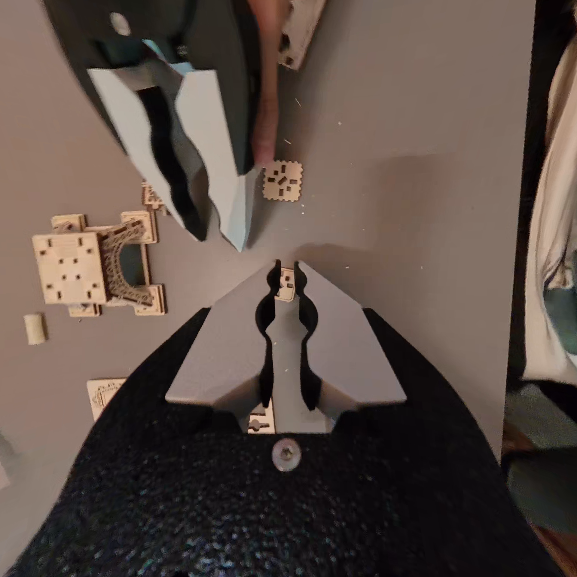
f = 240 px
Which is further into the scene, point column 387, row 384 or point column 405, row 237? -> For point column 387, row 384 versus point column 405, row 237, the deeper object is point column 405, row 237.
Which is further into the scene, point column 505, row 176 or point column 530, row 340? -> In this photo, of point column 505, row 176 and point column 530, row 340, the more distant one is point column 530, row 340.
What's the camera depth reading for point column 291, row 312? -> In this image, the depth of point column 291, row 312 is roughly 0.195 m.
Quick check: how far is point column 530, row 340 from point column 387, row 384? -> Taking depth into account, point column 530, row 340 and point column 387, row 384 are 0.267 m apart.
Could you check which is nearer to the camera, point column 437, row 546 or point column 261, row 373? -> In this photo, of point column 437, row 546 and point column 261, row 373, the one closer to the camera is point column 437, row 546.
